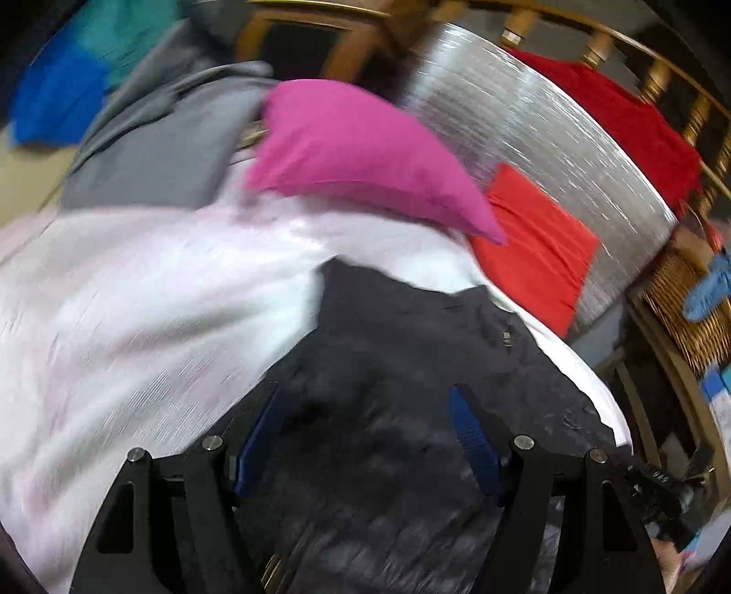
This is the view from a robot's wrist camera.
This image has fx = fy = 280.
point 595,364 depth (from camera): 34.4 in
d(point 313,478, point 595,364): 49.3 in
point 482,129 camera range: 25.2 in
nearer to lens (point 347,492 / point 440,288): point 347,492
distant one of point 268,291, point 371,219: point 371,219
